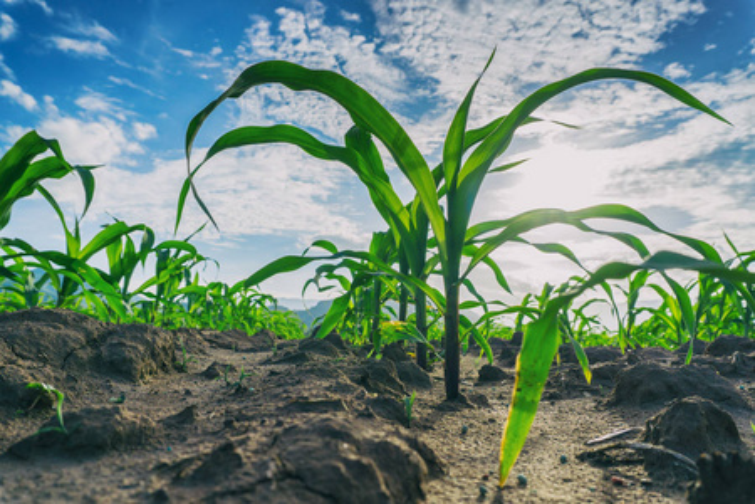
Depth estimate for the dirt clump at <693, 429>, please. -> Approx. 46.6 centimeters
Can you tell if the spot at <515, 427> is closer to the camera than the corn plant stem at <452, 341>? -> Yep
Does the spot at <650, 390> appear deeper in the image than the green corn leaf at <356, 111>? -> Yep
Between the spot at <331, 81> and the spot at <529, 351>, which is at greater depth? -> The spot at <331, 81>
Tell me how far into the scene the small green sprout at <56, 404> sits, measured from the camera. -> Approx. 48.1 centimeters
